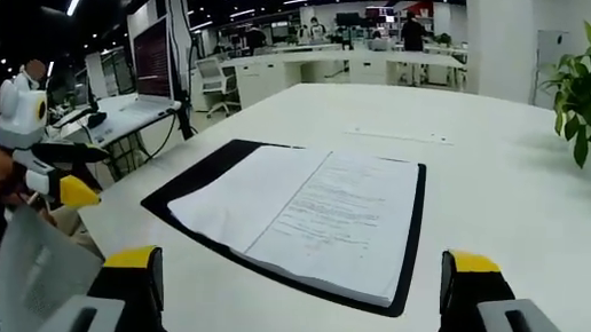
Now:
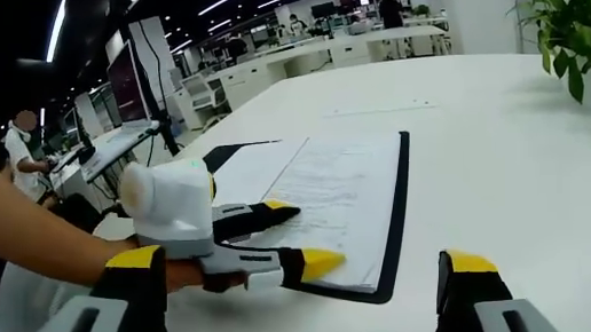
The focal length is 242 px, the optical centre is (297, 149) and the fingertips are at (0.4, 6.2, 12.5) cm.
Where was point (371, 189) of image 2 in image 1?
[391, 213]
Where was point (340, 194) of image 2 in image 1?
[363, 213]
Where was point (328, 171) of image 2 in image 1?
[352, 189]
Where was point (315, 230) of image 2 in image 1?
[338, 243]
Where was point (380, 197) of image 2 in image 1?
[399, 222]
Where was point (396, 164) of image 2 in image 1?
[414, 194]
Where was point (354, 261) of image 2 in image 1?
[373, 275]
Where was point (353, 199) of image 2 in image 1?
[375, 220]
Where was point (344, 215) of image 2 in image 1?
[366, 233]
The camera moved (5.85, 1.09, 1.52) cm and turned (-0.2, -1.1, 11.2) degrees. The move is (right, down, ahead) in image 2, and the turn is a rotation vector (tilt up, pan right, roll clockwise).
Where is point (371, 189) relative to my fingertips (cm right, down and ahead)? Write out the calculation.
In image 1: (391, 213)
Lens distortion: too large to triangulate
Depth by eye ≈ 29.6 cm
Right of the camera ≈ 9.5 cm
Down from the camera ≈ 5.1 cm
Offset = (right, down, depth) - fingertips = (9.5, 5.1, 29.6) - (0.4, 6.2, 12.5) = (9.1, -1.1, 17.1) cm
Between the fingers? no
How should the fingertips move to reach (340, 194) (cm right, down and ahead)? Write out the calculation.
In image 1: (363, 213)
Lens distortion: too large to triangulate
Depth by eye ≈ 30.6 cm
Right of the camera ≈ 5.6 cm
Down from the camera ≈ 5.7 cm
Offset = (right, down, depth) - fingertips = (5.6, 5.7, 30.6) - (0.4, 6.2, 12.5) = (5.2, -0.5, 18.1) cm
Between the fingers? no
